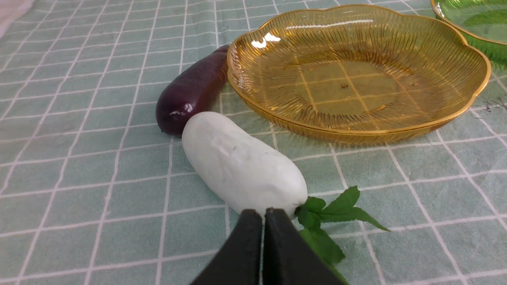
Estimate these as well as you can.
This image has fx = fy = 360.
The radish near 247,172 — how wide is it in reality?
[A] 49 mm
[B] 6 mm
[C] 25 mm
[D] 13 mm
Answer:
[A]
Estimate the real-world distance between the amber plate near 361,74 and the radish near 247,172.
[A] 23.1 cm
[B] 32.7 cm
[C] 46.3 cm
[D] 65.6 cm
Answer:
[A]
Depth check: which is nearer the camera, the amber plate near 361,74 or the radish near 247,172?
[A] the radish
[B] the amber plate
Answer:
[A]
